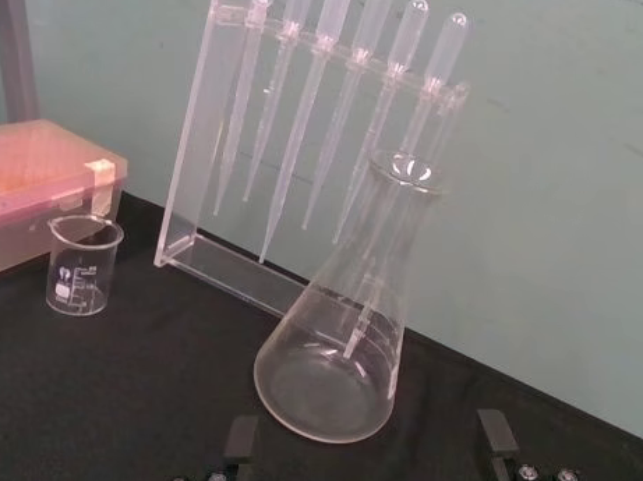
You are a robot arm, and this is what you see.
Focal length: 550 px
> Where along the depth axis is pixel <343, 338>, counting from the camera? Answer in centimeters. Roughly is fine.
Roughly 32 cm.
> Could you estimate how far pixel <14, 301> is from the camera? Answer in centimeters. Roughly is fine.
About 32 cm from the camera.
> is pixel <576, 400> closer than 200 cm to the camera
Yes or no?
yes
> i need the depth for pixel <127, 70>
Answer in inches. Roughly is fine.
About 29 in from the camera.
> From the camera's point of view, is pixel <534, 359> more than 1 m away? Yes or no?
no
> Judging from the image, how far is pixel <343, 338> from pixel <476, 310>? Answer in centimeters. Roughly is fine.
It comes to 39 cm.
